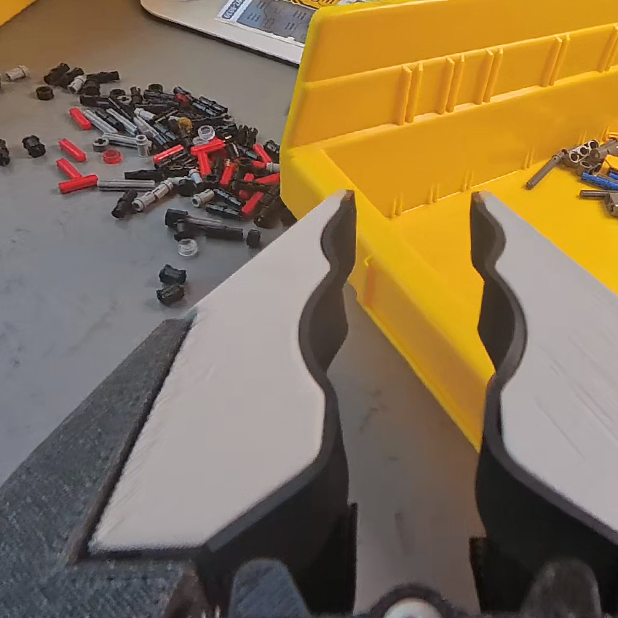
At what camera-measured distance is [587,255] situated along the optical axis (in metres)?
0.264

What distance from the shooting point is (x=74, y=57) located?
352 millimetres

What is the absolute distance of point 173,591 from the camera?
0.065 meters

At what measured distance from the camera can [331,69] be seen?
0.209 metres

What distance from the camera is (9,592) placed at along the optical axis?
68 mm

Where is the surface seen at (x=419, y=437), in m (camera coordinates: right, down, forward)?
(0.042, 0.044, 0.210)

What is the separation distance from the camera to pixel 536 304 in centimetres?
9.2

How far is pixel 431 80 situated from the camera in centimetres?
23.4

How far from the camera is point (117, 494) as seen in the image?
7.5 centimetres

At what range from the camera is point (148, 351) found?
0.311 feet
